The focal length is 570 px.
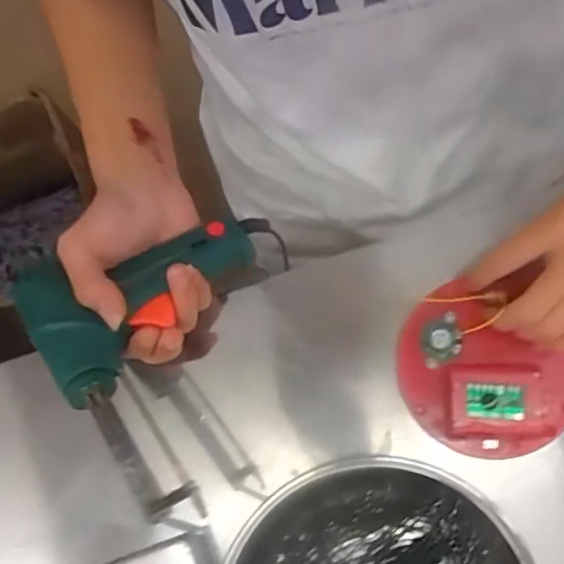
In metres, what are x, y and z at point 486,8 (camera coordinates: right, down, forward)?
(0.107, -0.141, 0.306)

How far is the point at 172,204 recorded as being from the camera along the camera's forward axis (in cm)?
39.9

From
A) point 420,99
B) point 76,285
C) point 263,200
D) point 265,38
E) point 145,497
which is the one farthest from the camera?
point 263,200

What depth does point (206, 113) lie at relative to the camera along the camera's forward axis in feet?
1.799

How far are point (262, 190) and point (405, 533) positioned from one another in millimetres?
301

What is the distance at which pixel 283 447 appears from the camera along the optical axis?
750mm

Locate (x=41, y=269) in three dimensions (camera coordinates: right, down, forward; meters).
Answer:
(-0.427, -0.016, 1.087)

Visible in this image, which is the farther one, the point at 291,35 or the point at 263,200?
the point at 263,200

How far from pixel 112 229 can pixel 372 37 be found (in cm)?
18.6

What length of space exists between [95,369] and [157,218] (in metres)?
0.109

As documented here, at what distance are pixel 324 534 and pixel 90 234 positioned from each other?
0.236m

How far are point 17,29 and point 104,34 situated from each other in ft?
5.217

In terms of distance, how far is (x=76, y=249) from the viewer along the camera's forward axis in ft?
1.174

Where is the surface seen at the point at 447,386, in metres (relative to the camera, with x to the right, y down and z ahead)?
(0.109, 0.069, 0.364)

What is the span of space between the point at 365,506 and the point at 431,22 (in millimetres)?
287

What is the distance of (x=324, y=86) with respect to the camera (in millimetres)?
360

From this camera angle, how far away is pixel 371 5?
29.5 centimetres

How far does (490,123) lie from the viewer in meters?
0.433

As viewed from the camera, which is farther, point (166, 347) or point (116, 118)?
point (116, 118)

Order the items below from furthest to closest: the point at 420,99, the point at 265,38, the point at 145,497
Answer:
the point at 420,99 > the point at 265,38 > the point at 145,497

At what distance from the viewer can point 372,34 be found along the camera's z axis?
0.318 meters

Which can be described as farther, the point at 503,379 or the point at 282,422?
the point at 282,422

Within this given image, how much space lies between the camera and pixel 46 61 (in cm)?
167.2
